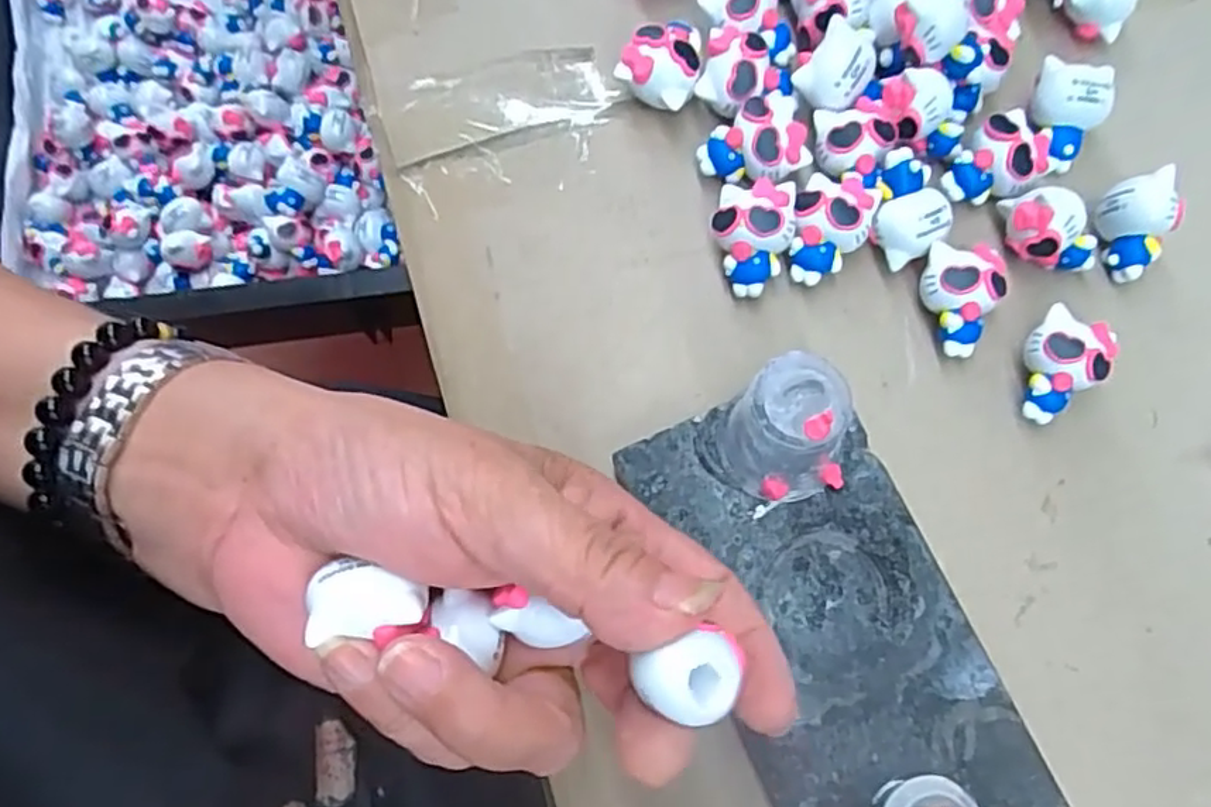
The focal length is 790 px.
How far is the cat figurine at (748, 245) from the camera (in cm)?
25.6
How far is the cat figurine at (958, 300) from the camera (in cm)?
25.7
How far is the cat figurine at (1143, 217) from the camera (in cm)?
26.6
